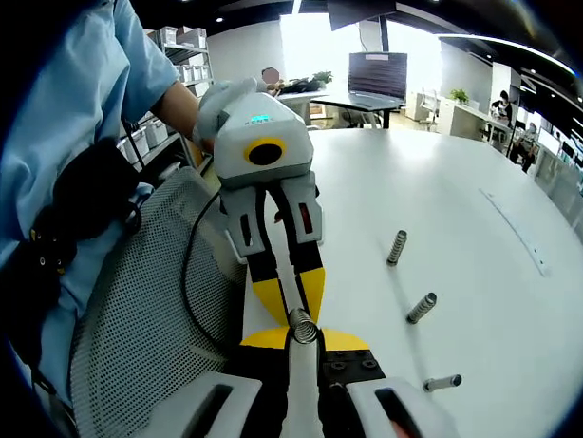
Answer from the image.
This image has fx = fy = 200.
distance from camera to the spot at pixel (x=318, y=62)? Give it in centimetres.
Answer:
about 306.5 cm
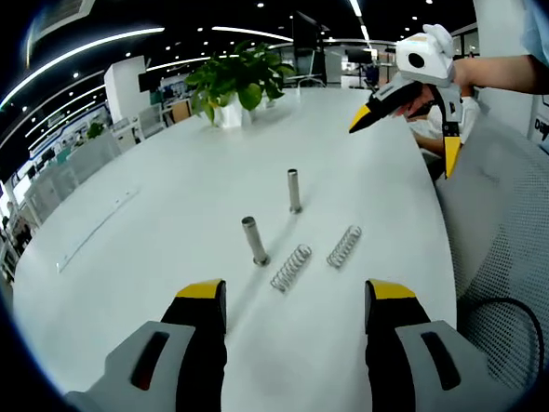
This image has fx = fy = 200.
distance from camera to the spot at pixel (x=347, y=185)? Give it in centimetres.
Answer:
about 28.4 cm
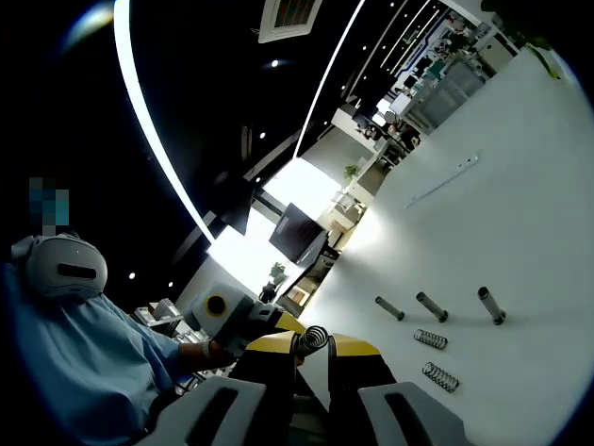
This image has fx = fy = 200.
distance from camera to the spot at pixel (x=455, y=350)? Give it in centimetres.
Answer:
about 13.1 cm
